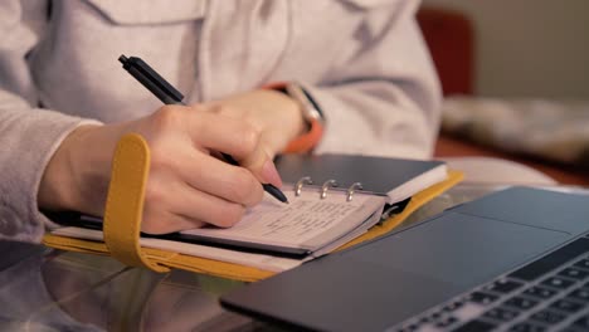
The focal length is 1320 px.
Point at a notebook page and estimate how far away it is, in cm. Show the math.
Location: (298, 220)
Edges: (183, 233), (381, 205)
Apparent size = sqrt((381 - 183)^2 + (233 - 205)^2) = 200 px
Real size: about 11.1 cm
Distance = focal length * real size / apparent size = 1320 * 11.1 / 200 = 73.3 cm
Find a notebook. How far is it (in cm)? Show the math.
Location: (248, 237)
Edges: (44, 240), (459, 176)
Apparent size = sqrt((459 - 44)^2 + (240 - 176)^2) = 420 px
Real size: about 22.1 cm
Distance = focal length * real size / apparent size = 1320 * 22.1 / 420 = 69.5 cm
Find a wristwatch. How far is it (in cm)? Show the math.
Location: (305, 103)
Edges: (288, 82), (322, 125)
Apparent size = sqrt((322 - 288)^2 + (125 - 82)^2) = 55 px
Real size: about 4.1 cm
Distance = focal length * real size / apparent size = 1320 * 4.1 / 55 = 98.4 cm
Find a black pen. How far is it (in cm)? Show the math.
Location: (175, 98)
Edges: (121, 55), (287, 201)
Apparent size = sqrt((287 - 121)^2 + (201 - 55)^2) = 221 px
Real size: about 12.6 cm
Distance = focal length * real size / apparent size = 1320 * 12.6 / 221 = 75.3 cm
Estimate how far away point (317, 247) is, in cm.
67.2
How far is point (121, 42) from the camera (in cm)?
93.4
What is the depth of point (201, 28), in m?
0.973
